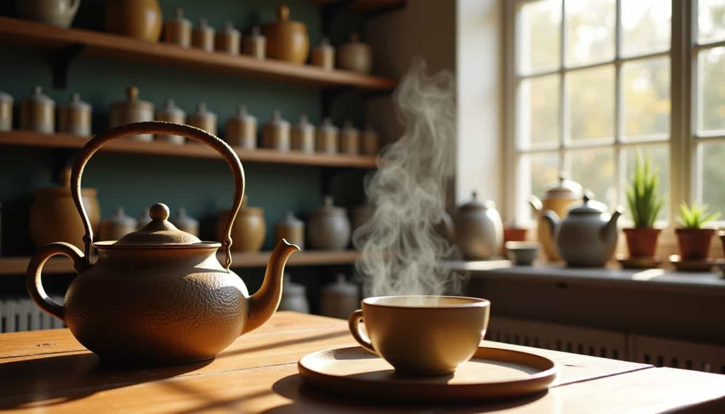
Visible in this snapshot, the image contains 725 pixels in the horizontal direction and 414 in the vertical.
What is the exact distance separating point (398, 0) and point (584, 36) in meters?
0.94

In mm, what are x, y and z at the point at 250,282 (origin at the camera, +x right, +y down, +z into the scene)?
(-522, 352, 3299)

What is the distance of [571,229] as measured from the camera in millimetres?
2484

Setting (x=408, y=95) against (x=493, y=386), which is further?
(x=408, y=95)

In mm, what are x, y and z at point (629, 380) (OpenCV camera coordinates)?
(295, 192, 785)

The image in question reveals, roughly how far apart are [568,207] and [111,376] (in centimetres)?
230

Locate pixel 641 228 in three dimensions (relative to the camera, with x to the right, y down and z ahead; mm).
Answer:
(961, 74, 2451)

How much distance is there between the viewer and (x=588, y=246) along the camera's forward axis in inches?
96.7

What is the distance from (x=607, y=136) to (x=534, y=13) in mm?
820

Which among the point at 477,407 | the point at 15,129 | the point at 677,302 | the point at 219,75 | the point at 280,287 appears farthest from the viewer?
the point at 219,75

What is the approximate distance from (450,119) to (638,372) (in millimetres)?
2435

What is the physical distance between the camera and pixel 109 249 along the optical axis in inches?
34.5

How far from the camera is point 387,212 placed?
11.3 feet

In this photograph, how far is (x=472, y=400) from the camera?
0.67 metres

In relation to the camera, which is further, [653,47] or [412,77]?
[412,77]

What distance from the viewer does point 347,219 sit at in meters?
3.33

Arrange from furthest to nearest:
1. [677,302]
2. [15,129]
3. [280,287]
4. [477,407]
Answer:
1. [15,129]
2. [677,302]
3. [280,287]
4. [477,407]

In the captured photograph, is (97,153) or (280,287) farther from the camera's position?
(97,153)

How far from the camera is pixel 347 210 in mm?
3549

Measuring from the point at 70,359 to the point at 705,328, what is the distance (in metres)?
1.80

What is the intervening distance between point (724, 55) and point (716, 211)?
571 mm

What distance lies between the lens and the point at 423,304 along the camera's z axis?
0.82 meters

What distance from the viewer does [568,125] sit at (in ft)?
10.0
